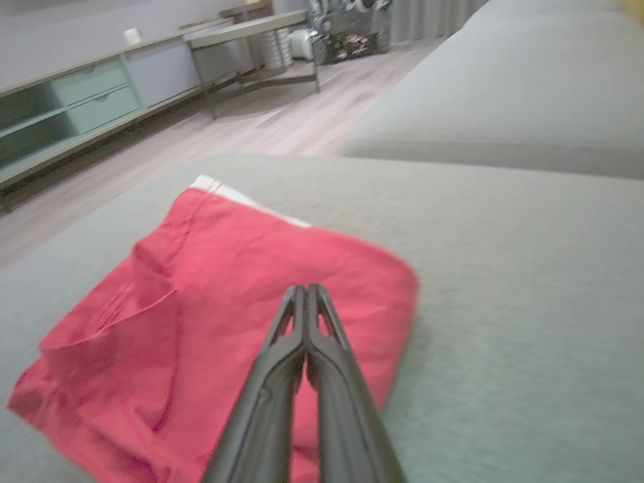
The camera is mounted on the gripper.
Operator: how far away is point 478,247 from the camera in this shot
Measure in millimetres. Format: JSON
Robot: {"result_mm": 243}
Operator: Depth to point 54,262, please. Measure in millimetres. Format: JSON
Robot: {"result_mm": 357}
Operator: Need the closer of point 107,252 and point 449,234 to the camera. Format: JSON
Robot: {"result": "point 449,234"}
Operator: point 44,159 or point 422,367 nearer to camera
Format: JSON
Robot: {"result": "point 422,367"}
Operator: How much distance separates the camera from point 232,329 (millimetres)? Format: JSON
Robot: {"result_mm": 161}
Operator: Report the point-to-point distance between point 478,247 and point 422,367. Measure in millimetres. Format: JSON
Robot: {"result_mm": 109}
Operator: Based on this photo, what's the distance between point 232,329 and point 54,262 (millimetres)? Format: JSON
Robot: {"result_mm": 329}
